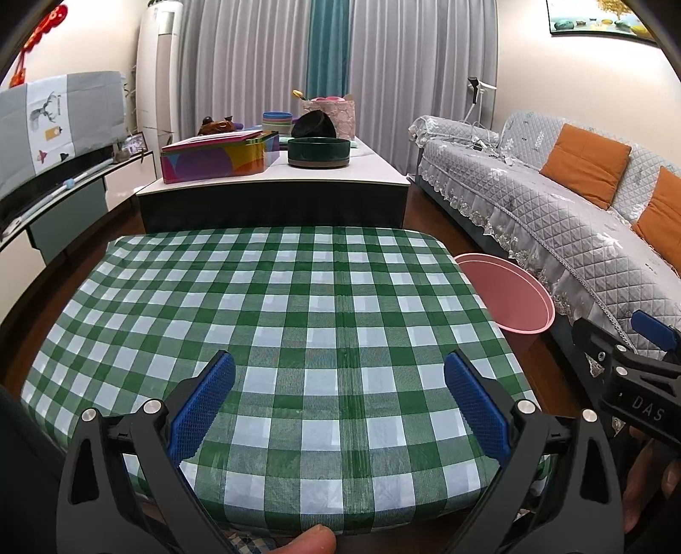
the depth at the dark round container seen at column 319, row 151?
Answer: 500 millimetres
Locate a low white-topped cabinet with one point.
Answer: column 362, row 170
In this image, is the colourful tin box over 900 millimetres away from the camera? Yes or no?
Answer: no
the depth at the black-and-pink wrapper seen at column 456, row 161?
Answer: no black-and-pink wrapper visible
